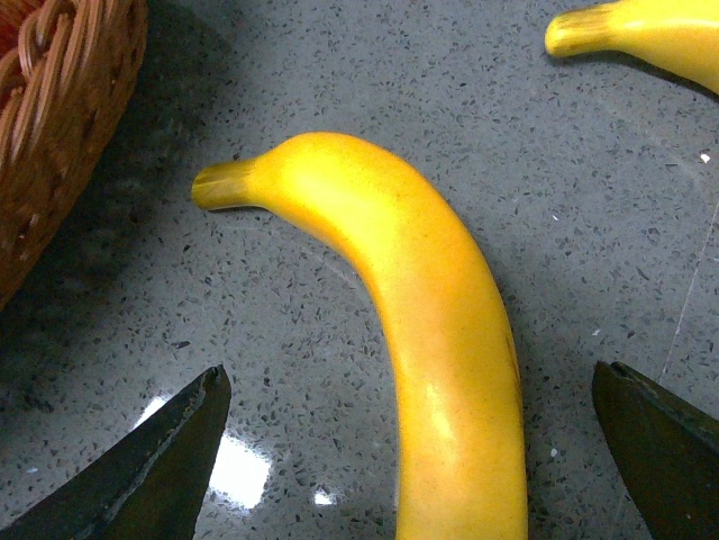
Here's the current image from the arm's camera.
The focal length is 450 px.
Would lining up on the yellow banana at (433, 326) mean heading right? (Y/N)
Y.
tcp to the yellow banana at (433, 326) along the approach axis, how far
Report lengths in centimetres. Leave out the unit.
2.1
